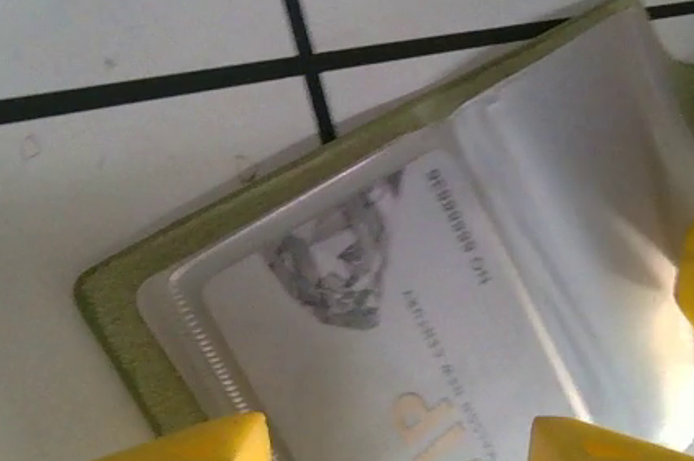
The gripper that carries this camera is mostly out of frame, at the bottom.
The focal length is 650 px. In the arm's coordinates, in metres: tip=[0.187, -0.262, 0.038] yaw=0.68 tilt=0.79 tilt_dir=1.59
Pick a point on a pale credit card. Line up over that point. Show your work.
Pale credit card: at (392, 371)
Spot straight below the gripper: (325, 419)
Error right in the picture ≈ 0.013 m
Error up in the picture ≈ 0.008 m
Picture right, in the arm's axes = (cos(yaw), sin(yaw)) = (cos(0.68), sin(0.68)) = (0.778, 0.629)
Picture up, in the arm's axes = (-sin(yaw), cos(yaw)) = (-0.629, 0.778)
Move = error right * picture right + error up * picture up = 0.013 * (0.778, 0.629) + 0.008 * (-0.629, 0.778) = (0.005, 0.014) m
New position = tip + move = (0.187, -0.262) + (0.005, 0.014) = (0.192, -0.248) m
Distance to move = sqrt(0.005^2 + 0.014^2) = 0.015 m
Lined up already (within 0.02 m)? 0.015 < 0.02, so yes
